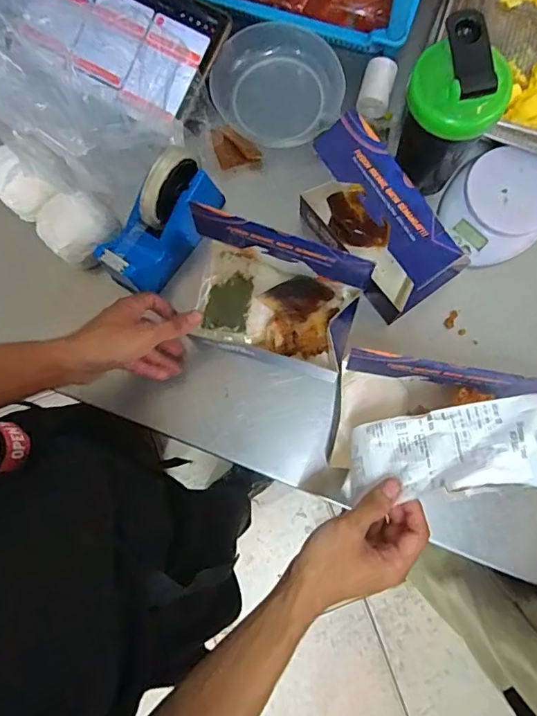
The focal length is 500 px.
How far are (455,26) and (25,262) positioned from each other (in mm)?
683

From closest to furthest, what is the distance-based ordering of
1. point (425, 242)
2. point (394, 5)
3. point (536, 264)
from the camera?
point (425, 242)
point (394, 5)
point (536, 264)

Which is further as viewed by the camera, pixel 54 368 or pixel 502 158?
pixel 502 158

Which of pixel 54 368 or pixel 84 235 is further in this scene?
pixel 84 235

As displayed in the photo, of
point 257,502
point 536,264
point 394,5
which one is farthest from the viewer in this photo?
point 257,502

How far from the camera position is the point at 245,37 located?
603 mm

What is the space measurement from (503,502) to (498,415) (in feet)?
0.569

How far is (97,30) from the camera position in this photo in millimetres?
582

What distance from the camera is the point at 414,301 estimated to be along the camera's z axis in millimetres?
577

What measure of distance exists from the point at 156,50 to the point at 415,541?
595 mm

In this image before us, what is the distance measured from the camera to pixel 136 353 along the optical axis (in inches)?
18.98

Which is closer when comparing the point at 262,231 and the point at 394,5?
the point at 262,231

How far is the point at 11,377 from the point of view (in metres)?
0.441

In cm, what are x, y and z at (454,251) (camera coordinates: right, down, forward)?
(16.8, -9.7, 43.5)

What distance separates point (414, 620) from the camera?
4.244 feet

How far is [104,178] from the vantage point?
56.7 cm

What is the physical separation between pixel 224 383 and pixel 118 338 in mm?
146

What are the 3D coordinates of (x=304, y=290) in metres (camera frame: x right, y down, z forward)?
(0.042, -0.077, 0.558)

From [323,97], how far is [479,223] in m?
0.241

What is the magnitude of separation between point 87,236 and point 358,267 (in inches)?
12.78

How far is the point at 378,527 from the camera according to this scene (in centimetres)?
45.3

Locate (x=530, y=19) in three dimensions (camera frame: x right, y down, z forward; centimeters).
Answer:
(33.4, -43.1, 59.8)

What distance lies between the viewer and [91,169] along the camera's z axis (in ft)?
1.817
